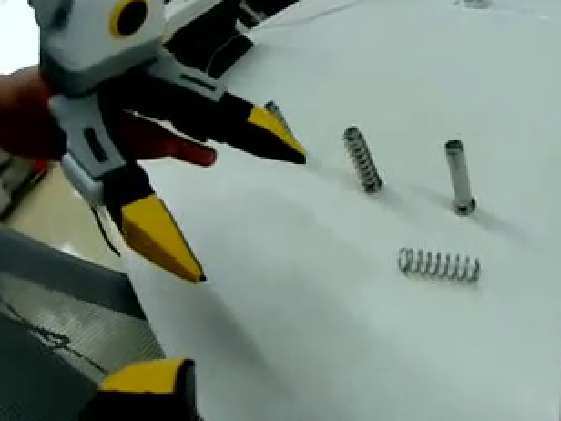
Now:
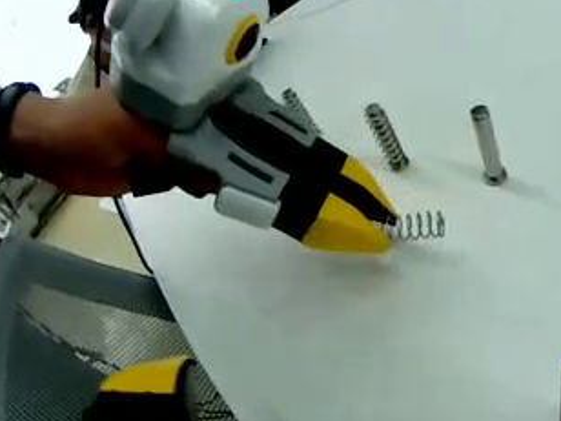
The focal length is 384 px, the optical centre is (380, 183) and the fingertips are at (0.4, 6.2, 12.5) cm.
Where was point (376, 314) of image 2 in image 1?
[348, 328]
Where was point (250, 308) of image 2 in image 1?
[222, 313]
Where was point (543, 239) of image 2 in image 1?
[508, 271]
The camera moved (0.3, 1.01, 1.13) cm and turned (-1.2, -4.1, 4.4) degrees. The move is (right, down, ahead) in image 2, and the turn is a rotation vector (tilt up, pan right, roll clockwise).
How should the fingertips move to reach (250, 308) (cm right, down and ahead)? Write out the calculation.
Same point in image 1: (222, 313)
Lens distortion: too large to triangulate
Depth: about 26.0 cm
Right of the camera: about -9.5 cm
Down from the camera: about 9.2 cm
From the fingertips = (right, down, depth) - fingertips = (-9.5, 9.2, 26.0) - (0.4, 6.2, 12.5) = (-9.9, 3.0, 13.5) cm
Would closing now pinch that exact spot? no
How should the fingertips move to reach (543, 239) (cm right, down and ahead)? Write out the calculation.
Same point in image 1: (508, 271)
Lens distortion: large, but it mostly cancels out here
With the camera's turn undone = (508, 271) rotated by (1.2, 4.1, -4.4) degrees = (545, 254)
Disparity in y = 254 - 239 = 15 px
Pixels from centre = 254 - 183 = 71 px
Depth = (focal length * move down - pixels from centre * move ahead) / disparity = (384 * 1.01 - 71 * 1.13) / 15 = (387.84 - 80.23) / 15 = 307.61 / 15 = 20.5 cm
Right of the camera: about 9.4 cm
Down from the camera: about 3.2 cm
From the fingertips = (right, down, depth) - fingertips = (9.4, 3.2, 20.5) - (0.4, 6.2, 12.5) = (9.0, -3.0, 8.0) cm
Would closing now pinch that exact spot? no
